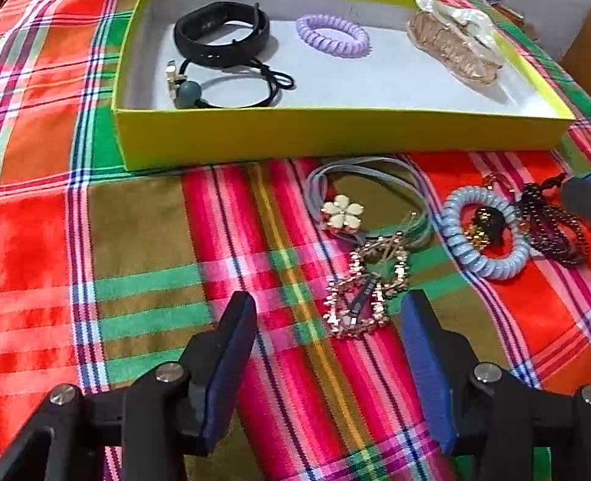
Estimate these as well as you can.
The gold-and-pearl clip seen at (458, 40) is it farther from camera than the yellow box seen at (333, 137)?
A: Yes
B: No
A
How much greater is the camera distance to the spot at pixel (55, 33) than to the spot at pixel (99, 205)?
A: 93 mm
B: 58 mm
B
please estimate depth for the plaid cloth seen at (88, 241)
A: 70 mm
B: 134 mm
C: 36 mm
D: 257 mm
B
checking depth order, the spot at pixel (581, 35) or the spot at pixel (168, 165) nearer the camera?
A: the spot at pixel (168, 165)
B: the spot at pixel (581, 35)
A
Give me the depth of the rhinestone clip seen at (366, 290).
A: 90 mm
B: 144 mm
B
